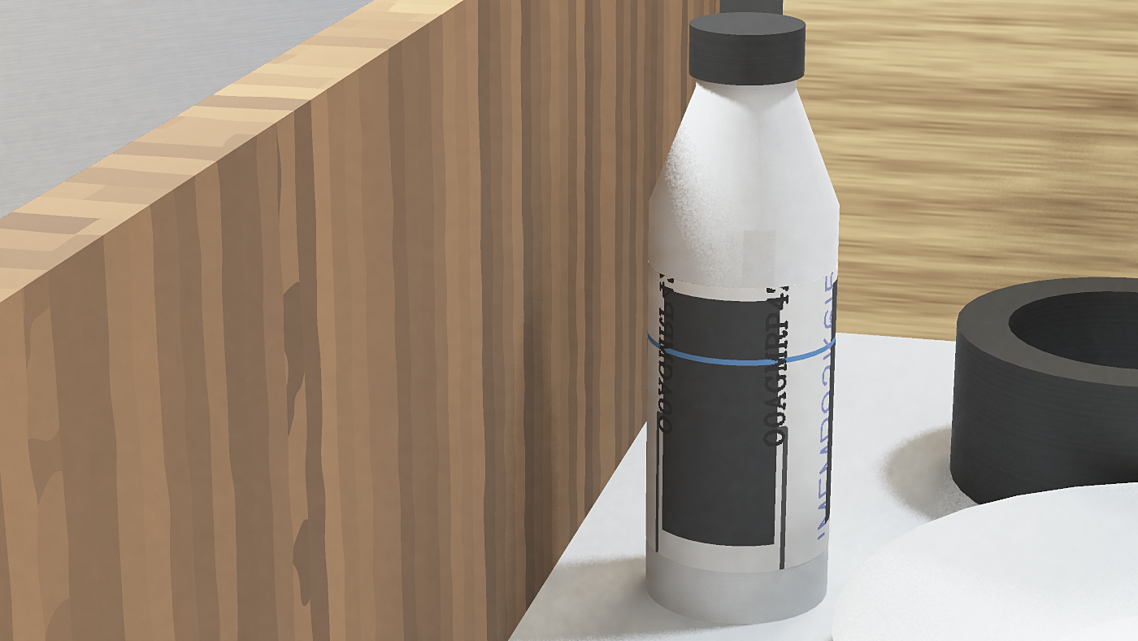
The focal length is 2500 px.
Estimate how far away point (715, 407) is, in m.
0.65
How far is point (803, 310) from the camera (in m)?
0.65
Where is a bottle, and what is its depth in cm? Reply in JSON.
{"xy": [741, 336], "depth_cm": 64.6}
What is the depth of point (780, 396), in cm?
65.3
